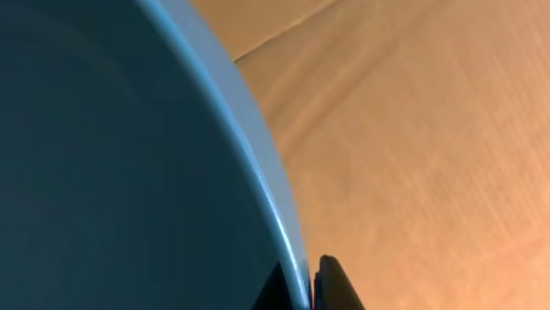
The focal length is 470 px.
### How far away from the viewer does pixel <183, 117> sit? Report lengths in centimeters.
roughly 12.7 cm

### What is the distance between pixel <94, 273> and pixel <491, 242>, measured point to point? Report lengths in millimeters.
roughly 387 mm

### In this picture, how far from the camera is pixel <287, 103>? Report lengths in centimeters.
roughly 38.8 cm

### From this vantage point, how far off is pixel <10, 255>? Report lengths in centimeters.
roughly 16.3 cm

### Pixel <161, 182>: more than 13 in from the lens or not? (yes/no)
no

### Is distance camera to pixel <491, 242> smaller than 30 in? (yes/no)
yes

